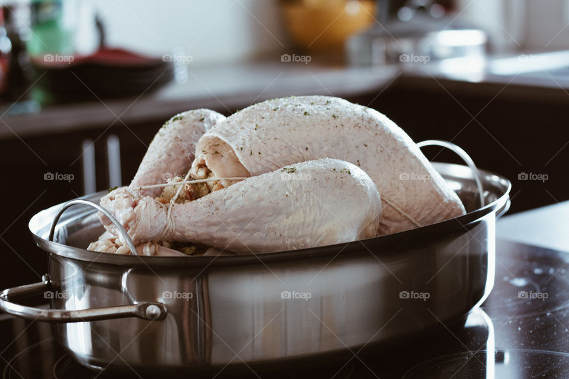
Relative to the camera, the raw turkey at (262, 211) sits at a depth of 955 mm.
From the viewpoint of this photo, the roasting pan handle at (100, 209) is 896 mm away.
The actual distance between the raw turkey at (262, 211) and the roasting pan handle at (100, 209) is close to 143 mm.
